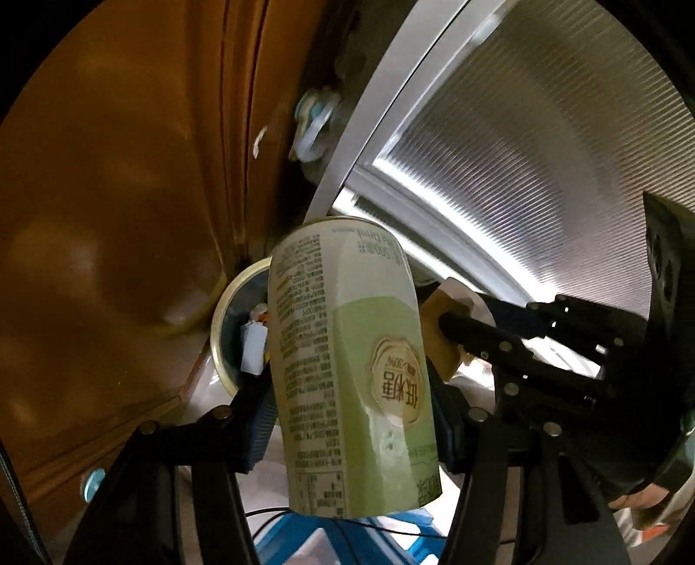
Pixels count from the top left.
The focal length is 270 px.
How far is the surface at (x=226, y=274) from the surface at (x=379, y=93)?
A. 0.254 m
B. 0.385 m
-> A
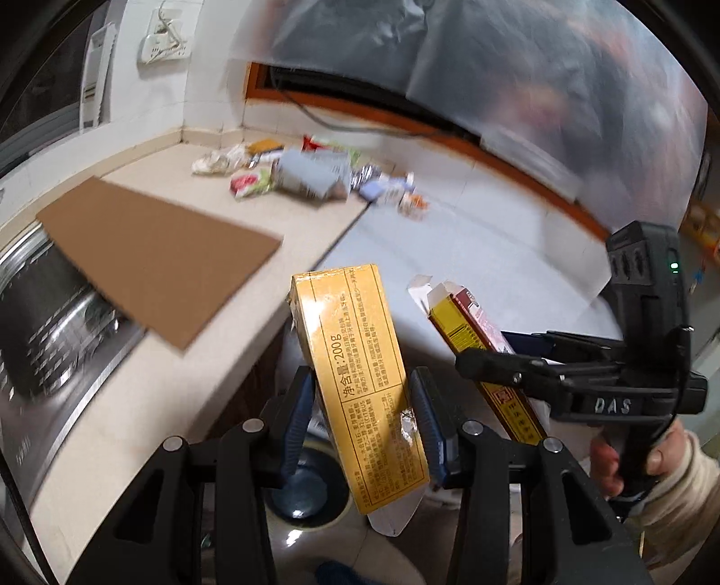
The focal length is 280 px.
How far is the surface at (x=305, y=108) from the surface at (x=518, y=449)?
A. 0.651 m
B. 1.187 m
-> A
